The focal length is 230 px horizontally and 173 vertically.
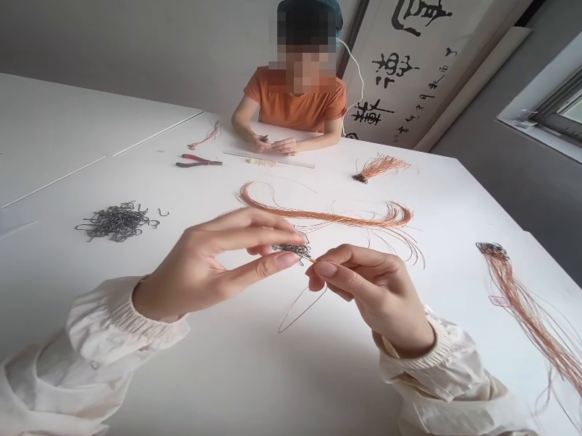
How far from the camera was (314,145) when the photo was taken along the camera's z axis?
2.773ft

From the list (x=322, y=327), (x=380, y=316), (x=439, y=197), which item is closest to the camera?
(x=380, y=316)

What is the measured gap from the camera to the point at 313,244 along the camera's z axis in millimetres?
475

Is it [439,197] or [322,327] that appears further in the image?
[439,197]

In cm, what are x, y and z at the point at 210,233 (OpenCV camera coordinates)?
(-5.7, 1.4, 16.2)

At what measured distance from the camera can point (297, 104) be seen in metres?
0.879

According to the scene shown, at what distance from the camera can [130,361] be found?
201mm

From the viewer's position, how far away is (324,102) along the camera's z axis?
851 mm

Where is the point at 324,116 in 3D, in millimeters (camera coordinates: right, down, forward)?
(130, -532, 898)

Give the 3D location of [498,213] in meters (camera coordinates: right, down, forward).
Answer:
(0.669, -0.021, 0.728)

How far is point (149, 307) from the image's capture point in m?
0.166

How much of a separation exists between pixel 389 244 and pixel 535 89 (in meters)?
1.335

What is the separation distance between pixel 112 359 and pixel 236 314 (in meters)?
0.176

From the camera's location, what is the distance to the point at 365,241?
0.516 metres

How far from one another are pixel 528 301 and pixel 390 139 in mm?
1735

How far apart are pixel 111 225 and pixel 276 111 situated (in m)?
0.809

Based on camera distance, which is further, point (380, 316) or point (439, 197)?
point (439, 197)

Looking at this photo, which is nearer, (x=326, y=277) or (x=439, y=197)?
(x=326, y=277)

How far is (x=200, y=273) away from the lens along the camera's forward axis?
0.158 metres

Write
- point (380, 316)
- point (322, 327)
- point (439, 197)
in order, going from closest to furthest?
point (380, 316), point (322, 327), point (439, 197)

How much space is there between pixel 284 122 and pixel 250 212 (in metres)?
0.939

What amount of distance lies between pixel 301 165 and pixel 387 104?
1360 millimetres

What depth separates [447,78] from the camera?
4.431 feet
